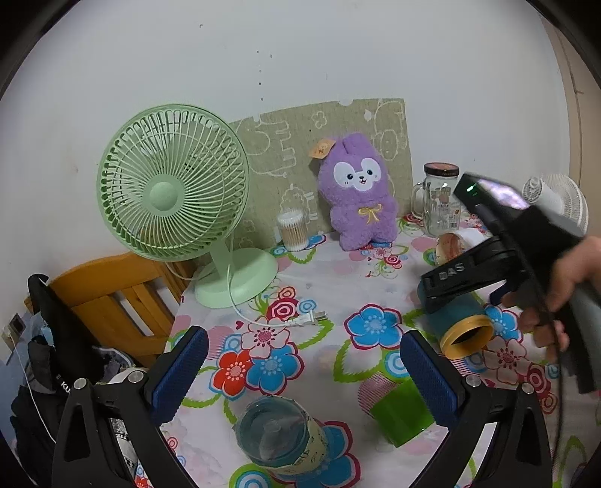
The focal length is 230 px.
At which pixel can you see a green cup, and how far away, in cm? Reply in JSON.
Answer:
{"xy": [399, 412], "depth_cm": 14.2}

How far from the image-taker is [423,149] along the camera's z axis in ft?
1.471

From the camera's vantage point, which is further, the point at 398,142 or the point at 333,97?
the point at 398,142

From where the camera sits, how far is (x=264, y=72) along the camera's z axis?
0.331 metres

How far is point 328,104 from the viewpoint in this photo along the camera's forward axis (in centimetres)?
38.2

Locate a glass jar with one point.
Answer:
(439, 199)

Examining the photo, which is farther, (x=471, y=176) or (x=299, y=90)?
(x=299, y=90)

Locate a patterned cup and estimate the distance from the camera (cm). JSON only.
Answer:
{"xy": [282, 442], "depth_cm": 12.4}

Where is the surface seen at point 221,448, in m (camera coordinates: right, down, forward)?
(-0.085, 0.197, 0.174)

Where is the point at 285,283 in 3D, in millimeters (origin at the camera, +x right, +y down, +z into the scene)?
(-30, 37, 400)

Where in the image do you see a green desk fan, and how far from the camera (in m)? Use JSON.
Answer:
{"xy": [173, 187], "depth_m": 0.227}

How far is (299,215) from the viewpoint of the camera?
1.489ft

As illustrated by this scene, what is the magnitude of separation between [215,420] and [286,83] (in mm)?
551

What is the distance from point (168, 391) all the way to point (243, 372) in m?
0.215

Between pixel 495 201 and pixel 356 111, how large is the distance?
37.9 centimetres

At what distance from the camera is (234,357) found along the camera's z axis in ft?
0.926

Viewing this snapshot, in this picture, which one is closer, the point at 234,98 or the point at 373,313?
the point at 373,313

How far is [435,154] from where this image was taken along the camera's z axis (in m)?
0.456

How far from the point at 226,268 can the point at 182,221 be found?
0.535 feet

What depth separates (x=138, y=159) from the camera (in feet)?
0.664

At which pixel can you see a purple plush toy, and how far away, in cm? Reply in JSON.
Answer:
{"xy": [359, 199], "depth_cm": 39.1}

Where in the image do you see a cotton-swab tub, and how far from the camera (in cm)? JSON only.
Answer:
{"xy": [292, 230], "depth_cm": 45.6}

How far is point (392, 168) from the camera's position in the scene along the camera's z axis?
0.466 metres
